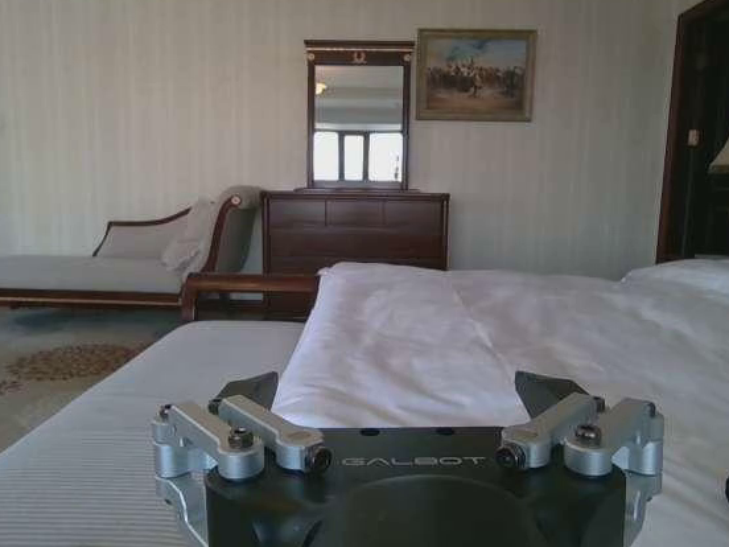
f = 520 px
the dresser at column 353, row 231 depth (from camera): 3.23 m
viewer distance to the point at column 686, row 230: 3.50 m
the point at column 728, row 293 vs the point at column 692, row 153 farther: The point at column 692, row 153
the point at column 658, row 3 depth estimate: 3.44 m
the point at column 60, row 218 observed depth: 3.75 m
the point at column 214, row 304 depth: 3.59 m
